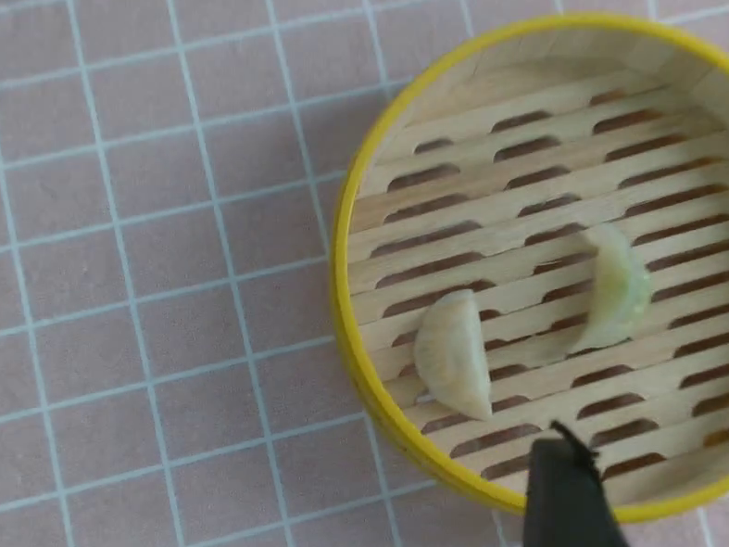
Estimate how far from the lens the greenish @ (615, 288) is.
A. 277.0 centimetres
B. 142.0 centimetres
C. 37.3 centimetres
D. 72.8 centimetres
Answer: C. 37.3 centimetres
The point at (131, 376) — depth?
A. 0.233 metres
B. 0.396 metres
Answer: B. 0.396 metres
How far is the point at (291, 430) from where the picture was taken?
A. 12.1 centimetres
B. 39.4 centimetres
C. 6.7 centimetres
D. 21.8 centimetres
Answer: B. 39.4 centimetres
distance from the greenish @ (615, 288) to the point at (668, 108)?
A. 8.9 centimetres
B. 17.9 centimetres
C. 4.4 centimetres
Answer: A. 8.9 centimetres
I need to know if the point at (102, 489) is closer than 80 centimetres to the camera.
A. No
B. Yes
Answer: B. Yes
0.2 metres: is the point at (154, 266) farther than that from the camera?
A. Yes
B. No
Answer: A. Yes
